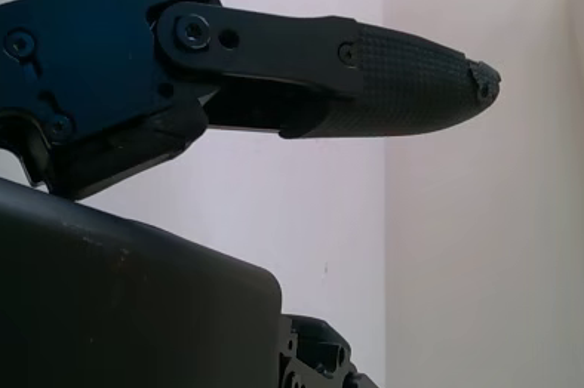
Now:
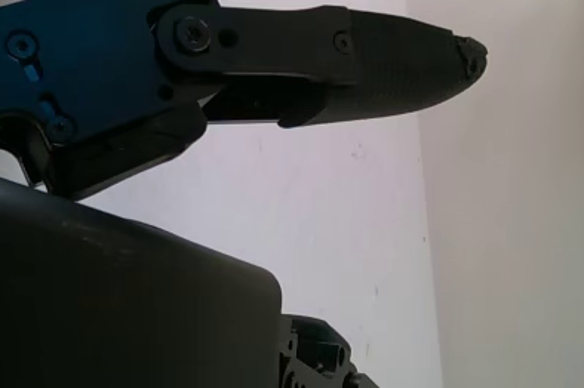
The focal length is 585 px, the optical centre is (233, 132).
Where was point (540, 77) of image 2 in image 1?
[506, 82]
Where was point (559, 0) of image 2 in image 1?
[531, 10]
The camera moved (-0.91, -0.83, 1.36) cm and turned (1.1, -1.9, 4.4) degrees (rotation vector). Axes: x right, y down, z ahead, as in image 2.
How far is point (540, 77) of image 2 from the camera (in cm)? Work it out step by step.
Match in image 1: (506, 82)
Lens distortion: small
With the camera's turn undone = (506, 82) rotated by (-1.1, 1.9, -4.4) degrees = (525, 71)
Shift in x = 525 - 540 = -15 px
Pixels from centre = 525 - 233 = 292 px
Depth = (focal length · move right - pixels from centre · move ahead) / shift = (585 · (-0.91) - 292 · 1.36) / (-15) = (-532.35 - 397.12) / (-15) = -929.47 / (-15) = 62.0 cm
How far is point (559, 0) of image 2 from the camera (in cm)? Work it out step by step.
Match in image 1: (531, 10)
Lens distortion: small
With the camera's turn undone = (531, 10) rotated by (-1.1, 1.9, -4.4) degrees = (544, -4)
Shift in x = 544 - 559 = -15 px
Pixels from centre = 544 - 233 = 311 px
Depth = (focal length · move right - pixels from centre · move ahead) / shift = (585 · (-0.91) - 311 · 1.36) / (-15) = (-532.35 - 422.96) / (-15) = -955.31 / (-15) = 63.7 cm
